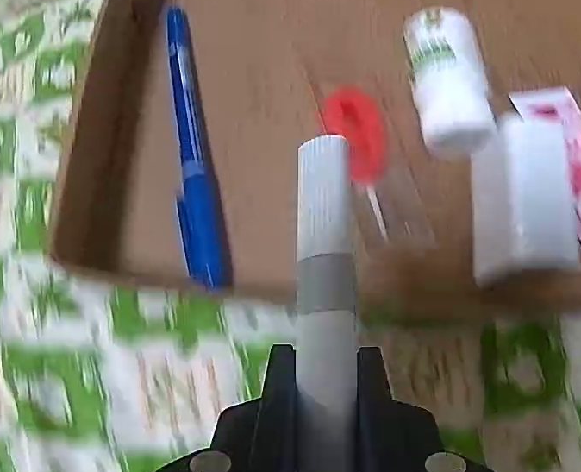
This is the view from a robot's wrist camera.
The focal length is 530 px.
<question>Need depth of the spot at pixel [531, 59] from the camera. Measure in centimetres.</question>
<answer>24 centimetres</answer>
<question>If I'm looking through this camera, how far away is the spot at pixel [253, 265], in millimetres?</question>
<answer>205 millimetres</answer>
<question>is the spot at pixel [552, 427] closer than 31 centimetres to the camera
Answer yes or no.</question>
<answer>yes</answer>
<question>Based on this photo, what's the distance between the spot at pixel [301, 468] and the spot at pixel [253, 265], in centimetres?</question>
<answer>11 centimetres</answer>
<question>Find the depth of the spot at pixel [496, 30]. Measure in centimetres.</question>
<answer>25 centimetres</answer>
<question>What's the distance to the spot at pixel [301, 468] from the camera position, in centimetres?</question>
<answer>10 centimetres</answer>
